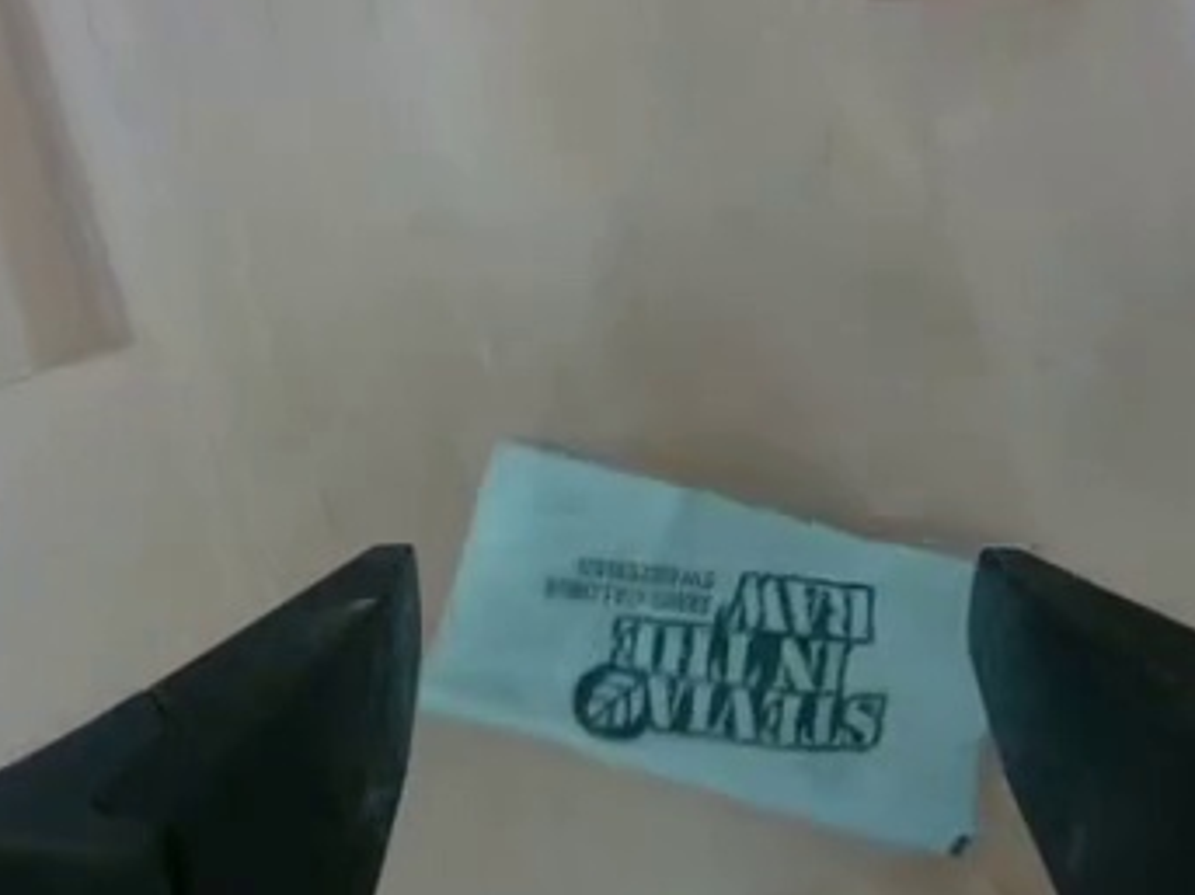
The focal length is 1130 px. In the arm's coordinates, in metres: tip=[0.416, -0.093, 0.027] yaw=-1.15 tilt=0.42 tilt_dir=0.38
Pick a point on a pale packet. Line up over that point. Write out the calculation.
Pale packet: pixel (715, 649)
Going straight down, the gripper lands at: (692, 588)
Error right in the picture: about 0.003 m
Error up in the picture: about -0.007 m
Picture right, in the arm's axes = (cos(yaw), sin(yaw)) = (cos(-1.15), sin(-1.15)) = (0.408, -0.913)
Picture up, in the arm's axes = (-sin(yaw), cos(yaw)) = (0.913, 0.408)
Move = error right * picture right + error up * picture up = 0.003 * (0.408, -0.913) + (-0.007) * (0.913, 0.408) = (-0.005, -0.006) m
New position = tip + move = (0.416, -0.093) + (-0.005, -0.006) = (0.411, -0.099) m
Distance to move = sqrt((-0.005)^2 + (-0.006)^2) = 0.008 m
Lined up already (within 0.02 m)? 0.008 < 0.02, so yes
